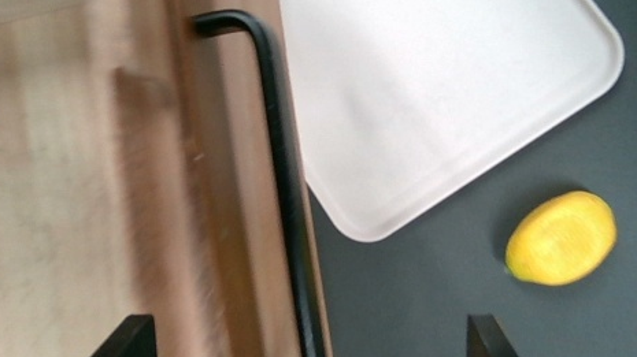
[request] Is the yellow lemon near column 560, row 237 small enough across to fit a 14 cm opening?
[reply] yes
[request] Can you estimate how long the yellow lemon near column 560, row 237 is in centimeters?
[reply] 8.3
[request] Determine whether the handle near column 286, row 226 or the yellow lemon near column 560, row 237 is closer to the camera.
[reply] handle
[request] What's the range from the camera to the pale tray near column 443, row 21 in centimeters?
[reply] 43.6
